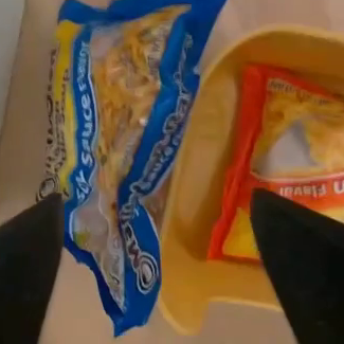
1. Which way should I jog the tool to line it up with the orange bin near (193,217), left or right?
right
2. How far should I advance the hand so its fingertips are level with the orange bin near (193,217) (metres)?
roughly 0.105 m
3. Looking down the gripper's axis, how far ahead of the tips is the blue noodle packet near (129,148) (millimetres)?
roughly 33 mm
